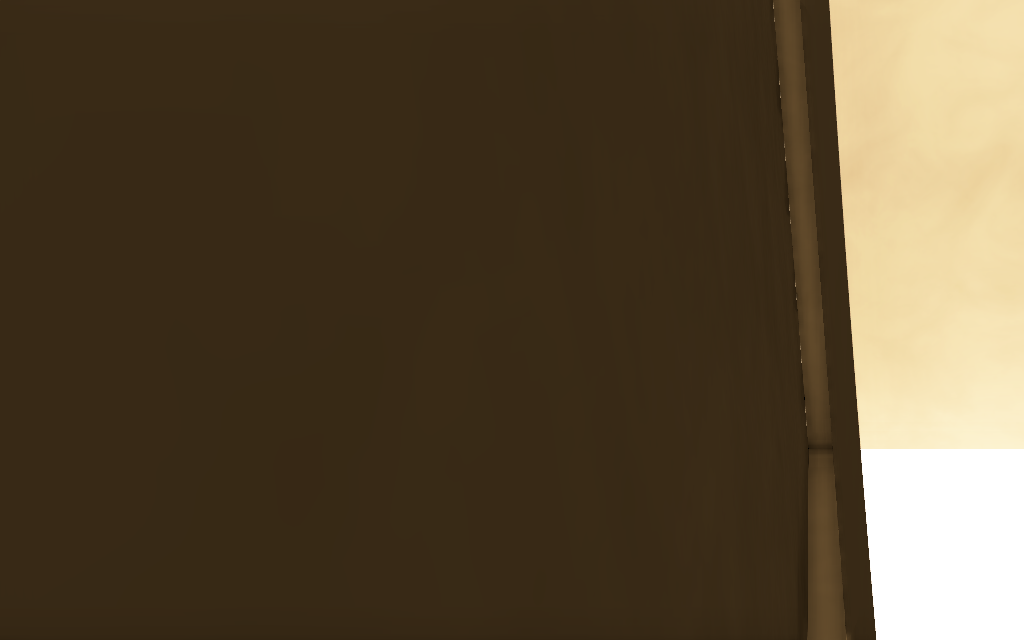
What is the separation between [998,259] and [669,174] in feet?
9.604

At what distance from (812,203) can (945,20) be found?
80.2 cm

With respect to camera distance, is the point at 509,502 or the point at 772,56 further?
the point at 772,56

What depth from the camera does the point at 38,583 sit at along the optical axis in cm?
9.9

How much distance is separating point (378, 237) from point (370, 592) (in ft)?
0.275

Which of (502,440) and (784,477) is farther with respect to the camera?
(784,477)

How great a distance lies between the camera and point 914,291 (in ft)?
9.886

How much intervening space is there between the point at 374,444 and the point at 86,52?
99 mm

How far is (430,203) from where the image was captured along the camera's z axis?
0.208m

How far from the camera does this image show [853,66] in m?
2.920

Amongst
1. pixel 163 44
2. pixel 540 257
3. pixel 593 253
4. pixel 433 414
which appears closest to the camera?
pixel 163 44

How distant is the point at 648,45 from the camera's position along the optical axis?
1.696 ft

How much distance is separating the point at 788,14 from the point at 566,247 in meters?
3.099

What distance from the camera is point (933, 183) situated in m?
2.906

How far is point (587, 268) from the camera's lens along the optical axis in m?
0.345

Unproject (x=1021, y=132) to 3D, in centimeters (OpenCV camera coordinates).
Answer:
(190.6, -70.2, 276.7)

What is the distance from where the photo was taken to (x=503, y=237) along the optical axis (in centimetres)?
25.5

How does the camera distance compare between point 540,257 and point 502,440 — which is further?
point 540,257

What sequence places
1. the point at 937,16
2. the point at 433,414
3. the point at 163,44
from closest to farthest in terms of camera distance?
the point at 163,44
the point at 433,414
the point at 937,16

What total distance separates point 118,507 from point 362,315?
0.239ft

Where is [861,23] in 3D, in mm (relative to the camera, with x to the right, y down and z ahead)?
(1361, -1154, 2879)

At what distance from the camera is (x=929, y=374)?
3059 millimetres

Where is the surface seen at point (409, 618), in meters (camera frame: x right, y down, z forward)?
(-0.025, 0.074, 0.183)
